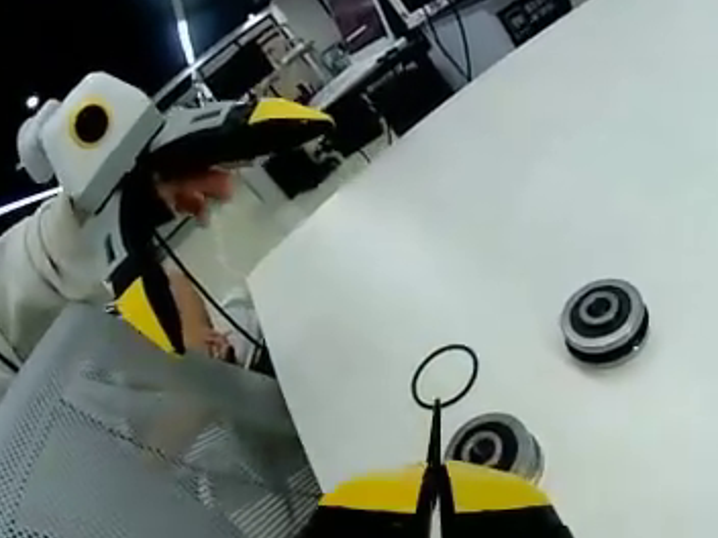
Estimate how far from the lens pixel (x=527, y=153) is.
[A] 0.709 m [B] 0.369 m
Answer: [B]
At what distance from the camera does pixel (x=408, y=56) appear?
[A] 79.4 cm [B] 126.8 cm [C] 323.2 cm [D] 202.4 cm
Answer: [A]
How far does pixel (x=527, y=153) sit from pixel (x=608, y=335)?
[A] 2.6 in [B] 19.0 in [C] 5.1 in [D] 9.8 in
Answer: [D]
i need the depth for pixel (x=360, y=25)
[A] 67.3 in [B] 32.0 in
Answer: [B]
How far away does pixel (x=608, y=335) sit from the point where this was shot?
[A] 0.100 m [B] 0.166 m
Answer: [B]
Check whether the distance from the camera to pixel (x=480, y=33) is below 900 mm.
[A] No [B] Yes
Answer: [A]
